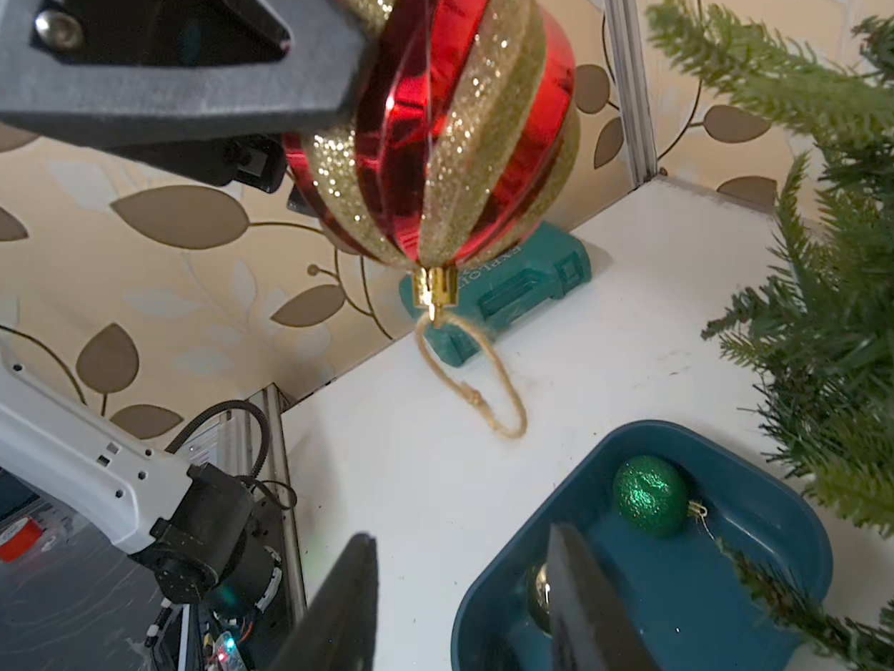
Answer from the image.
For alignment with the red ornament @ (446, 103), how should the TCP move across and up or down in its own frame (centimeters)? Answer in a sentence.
Aligning the claw with the red ornament @ (446, 103) in the gripper's frame takes 0.2 cm left and 7.6 cm up.

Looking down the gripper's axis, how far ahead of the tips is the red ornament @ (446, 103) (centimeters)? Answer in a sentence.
Along the tool axis, the red ornament @ (446, 103) sits beyond the tool tip by 3.1 cm.

